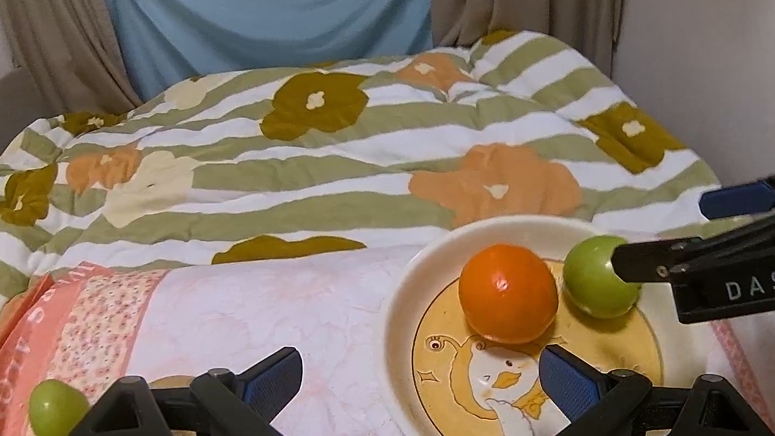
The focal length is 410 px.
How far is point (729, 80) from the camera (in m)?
0.702
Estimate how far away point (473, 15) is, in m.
1.011
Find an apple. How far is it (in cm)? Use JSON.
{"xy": [592, 285], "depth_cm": 23.4}
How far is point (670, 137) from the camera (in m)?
0.698
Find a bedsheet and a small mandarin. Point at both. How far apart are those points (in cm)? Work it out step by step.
Bedsheet: pixel (258, 164), depth ~ 73.0 cm
Small mandarin: pixel (507, 290), depth ~ 22.4 cm
Difference in the image plane ~ 41.4 cm
Depth difference = 73.0 - 22.4 = 50.6 cm
Distance = sqrt(difference in the image plane**2 + depth difference**2) = sqrt(41.4**2 + 50.6**2) = 65.4 cm
